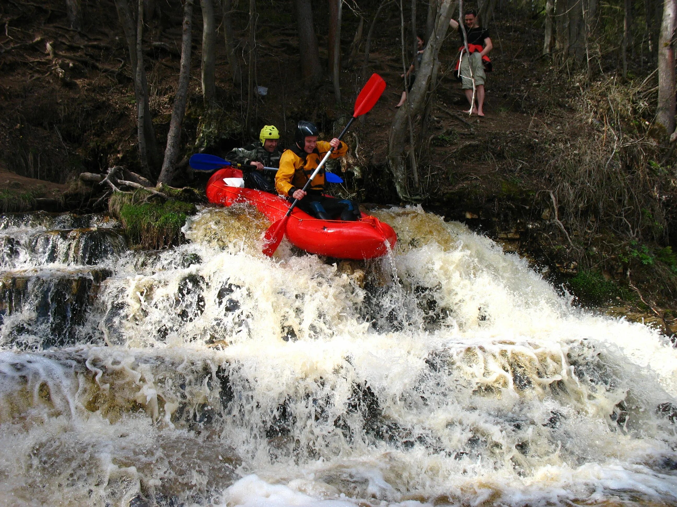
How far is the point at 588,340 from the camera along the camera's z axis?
3713mm

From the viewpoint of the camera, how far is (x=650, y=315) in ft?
16.3

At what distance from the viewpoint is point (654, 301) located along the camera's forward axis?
5285 mm

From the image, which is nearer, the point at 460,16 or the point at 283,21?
the point at 460,16

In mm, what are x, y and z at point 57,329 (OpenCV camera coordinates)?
(-2466, 665, 4066)

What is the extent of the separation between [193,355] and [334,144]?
2.61 metres

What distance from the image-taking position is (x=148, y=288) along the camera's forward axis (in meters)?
4.29

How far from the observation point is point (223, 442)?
9.68ft

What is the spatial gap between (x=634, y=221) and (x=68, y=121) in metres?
8.30

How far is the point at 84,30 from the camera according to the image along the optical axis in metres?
8.83

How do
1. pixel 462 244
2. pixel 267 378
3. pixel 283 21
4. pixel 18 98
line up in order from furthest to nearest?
1. pixel 283 21
2. pixel 18 98
3. pixel 462 244
4. pixel 267 378

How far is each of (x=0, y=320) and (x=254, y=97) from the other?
5346mm

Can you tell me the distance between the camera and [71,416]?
274 cm

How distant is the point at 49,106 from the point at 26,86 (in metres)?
0.55

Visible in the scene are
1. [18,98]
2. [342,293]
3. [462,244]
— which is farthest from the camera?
[18,98]

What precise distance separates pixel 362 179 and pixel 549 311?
297 cm

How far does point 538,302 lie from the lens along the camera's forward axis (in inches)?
199

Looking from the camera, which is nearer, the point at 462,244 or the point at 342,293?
the point at 342,293

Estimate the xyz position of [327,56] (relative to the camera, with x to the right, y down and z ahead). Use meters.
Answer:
(-0.21, -3.78, 8.89)

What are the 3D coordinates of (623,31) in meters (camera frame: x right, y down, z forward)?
(5.30, -4.12, 8.62)

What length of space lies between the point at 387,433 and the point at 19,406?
222cm

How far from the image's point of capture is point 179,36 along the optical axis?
9422 millimetres

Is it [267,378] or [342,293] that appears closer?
[267,378]
